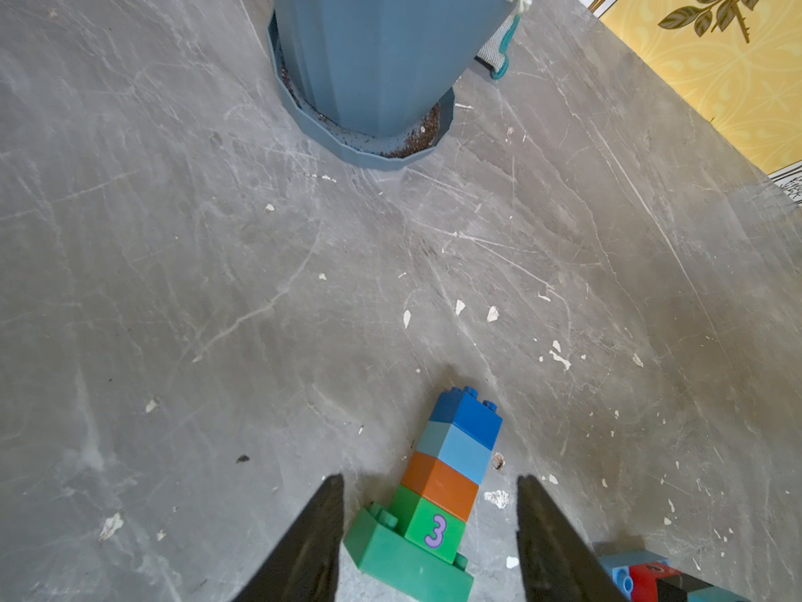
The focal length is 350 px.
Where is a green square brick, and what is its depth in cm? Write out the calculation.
Position in the image: (431, 529)
Endpoints: (391, 504), (459, 544)
Apparent size = √((459 − 391)² + (544 − 504)²) = 79 px
True size ≈ 4.1 cm
Depth = focal length × true size / apparent size = 350 × 4.1 / 79 = 18.2 cm
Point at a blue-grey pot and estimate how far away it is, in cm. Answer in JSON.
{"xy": [373, 56], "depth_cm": 17.1}
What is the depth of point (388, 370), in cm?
21.7
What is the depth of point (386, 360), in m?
0.218
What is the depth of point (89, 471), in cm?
15.0
